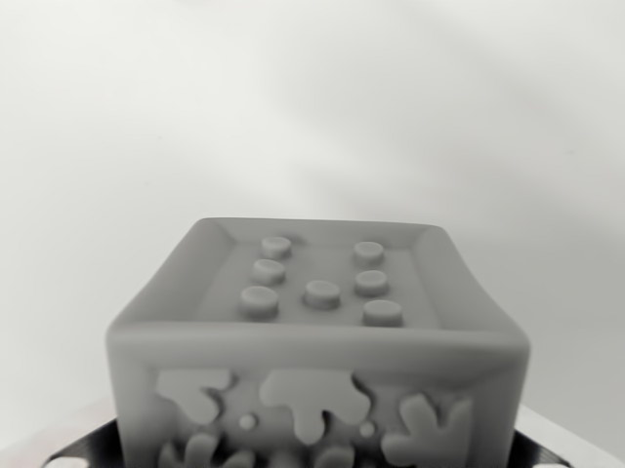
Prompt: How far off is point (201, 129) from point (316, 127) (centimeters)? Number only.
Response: 4.6

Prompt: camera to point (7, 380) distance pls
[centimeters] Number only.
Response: 22.2

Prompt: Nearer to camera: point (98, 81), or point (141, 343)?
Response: point (141, 343)

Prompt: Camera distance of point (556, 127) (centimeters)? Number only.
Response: 19.4

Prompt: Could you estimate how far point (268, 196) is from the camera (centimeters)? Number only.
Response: 20.1

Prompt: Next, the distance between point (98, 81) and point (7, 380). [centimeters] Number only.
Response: 14.2

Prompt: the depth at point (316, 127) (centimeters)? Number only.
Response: 19.4

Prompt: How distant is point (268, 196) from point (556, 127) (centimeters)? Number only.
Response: 11.8

